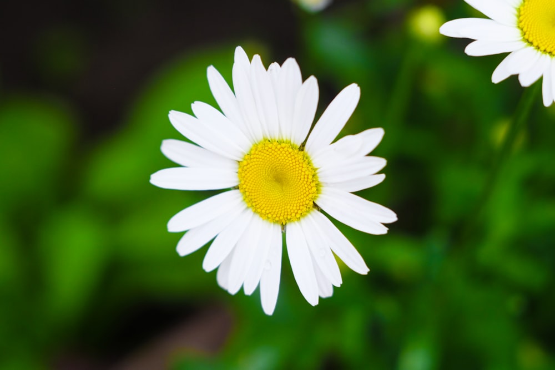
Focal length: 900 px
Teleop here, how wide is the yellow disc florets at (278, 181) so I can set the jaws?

My estimate is 16mm.

